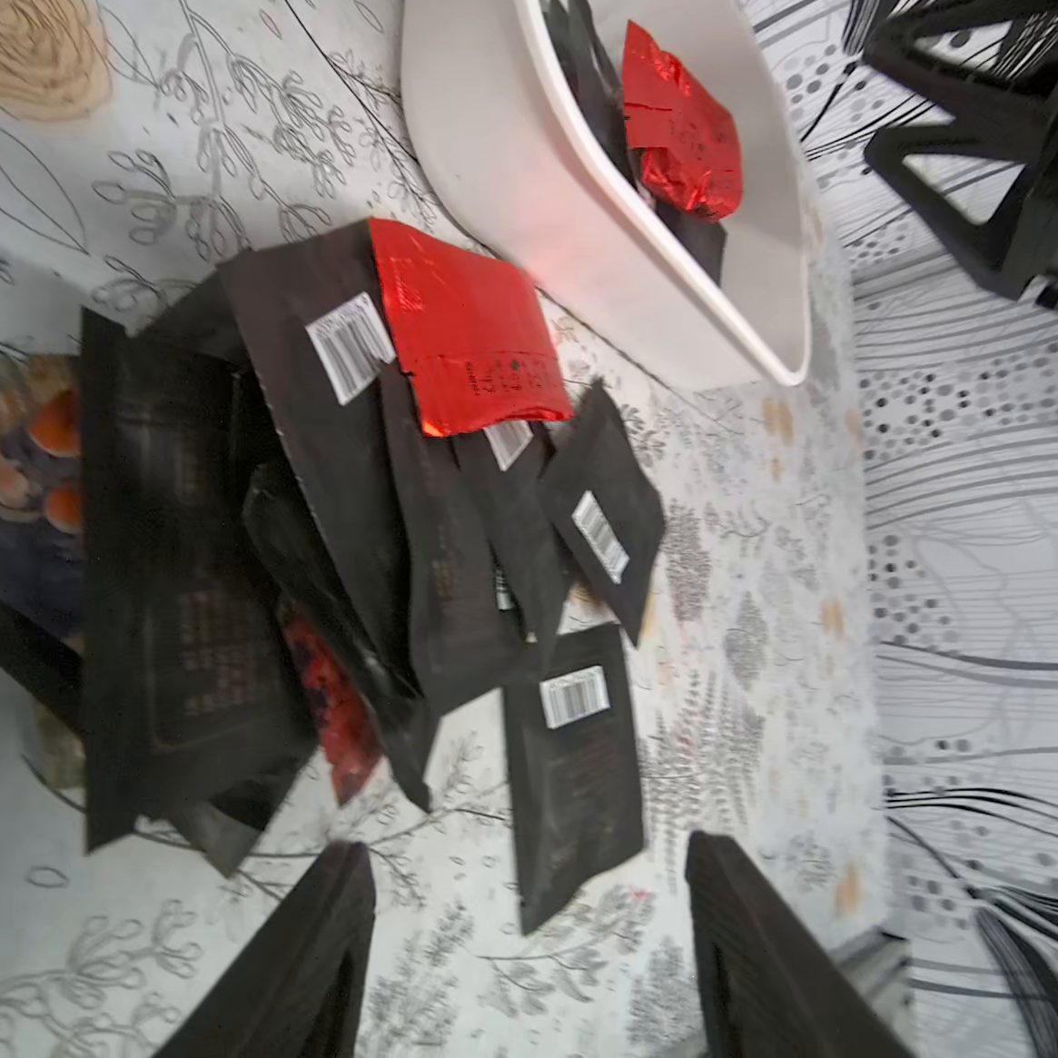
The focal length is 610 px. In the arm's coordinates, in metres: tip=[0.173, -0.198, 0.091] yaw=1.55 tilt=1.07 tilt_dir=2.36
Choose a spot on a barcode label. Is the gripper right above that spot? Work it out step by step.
Barcode label: at (348, 337)
Spot straight below the gripper: (287, 805)
Gap right in the picture ≈ -0.007 m (as if seen from straight overhead; perspective puts the point's pixel right of the landing spot)
Gap up in the picture ≈ 0.095 m
Picture right, in the arm's axes = (cos(yaw), sin(yaw)) = (cos(1.55), sin(1.55)) = (0.021, 1.000)
Picture up, in the arm's axes = (-sin(yaw), cos(yaw)) = (-1.000, 0.021)
Move = gap right * picture right + gap up * picture up = -0.007 * (0.021, 1.000) + 0.095 * (-1.000, 0.021) = (-0.095, -0.005) m
New position = tip + move = (0.173, -0.198) + (-0.095, -0.005) = (0.078, -0.203) m
Distance to move = sqrt((-0.095)^2 + (-0.005)^2) = 0.095 m
Lined up (within 0.02 m)? 0.095 >= 0.02, so no
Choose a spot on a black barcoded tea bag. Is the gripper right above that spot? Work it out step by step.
Black barcoded tea bag: at (566, 715)
Spot straight below the gripper: (287, 805)
Gap right in the picture ≈ 0.121 m
Gap up in the picture ≈ 0.011 m
Picture right, in the arm's axes = (cos(yaw), sin(yaw)) = (cos(1.55), sin(1.55)) = (0.021, 1.000)
Picture up, in the arm's axes = (-sin(yaw), cos(yaw)) = (-1.000, 0.021)
Move = gap right * picture right + gap up * picture up = 0.121 * (0.021, 1.000) + 0.011 * (-1.000, 0.021) = (-0.008, 0.121) m
New position = tip + move = (0.173, -0.198) + (-0.008, 0.121) = (0.165, -0.077) m
Distance to move = sqrt((-0.008)^2 + 0.121^2) = 0.121 m
Lined up (within 0.02 m)? 0.121 >= 0.02, so no
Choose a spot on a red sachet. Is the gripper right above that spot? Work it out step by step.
Red sachet: at (681, 129)
Spot straight below the gripper: (287, 805)
Gap right in the picture ≈ 0.149 m
Gap up in the picture ≈ 0.248 m
Picture right, in the arm's axes = (cos(yaw), sin(yaw)) = (cos(1.55), sin(1.55)) = (0.021, 1.000)
Picture up, in the arm's axes = (-sin(yaw), cos(yaw)) = (-1.000, 0.021)
Move = gap right * picture right + gap up * picture up = 0.149 * (0.021, 1.000) + 0.248 * (-1.000, 0.021) = (-0.245, 0.154) m
New position = tip + move = (0.173, -0.198) + (-0.245, 0.154) = (-0.072, -0.044) m
Distance to move = sqrt((-0.245)^2 + 0.154^2) = 0.289 m
Lined up (within 0.02 m)? 0.289 >= 0.02, so no
